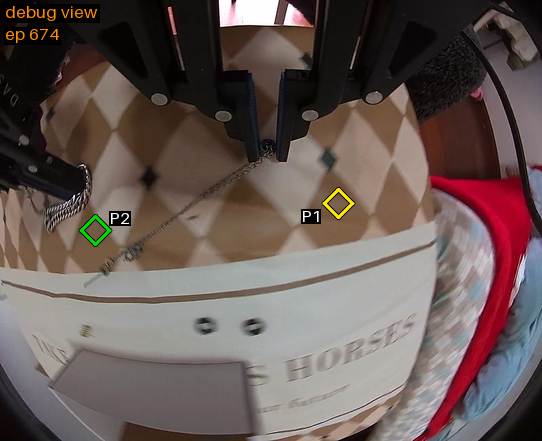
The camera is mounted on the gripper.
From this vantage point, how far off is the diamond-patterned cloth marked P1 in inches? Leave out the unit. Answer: 5.4
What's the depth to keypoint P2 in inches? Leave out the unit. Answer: 4.3
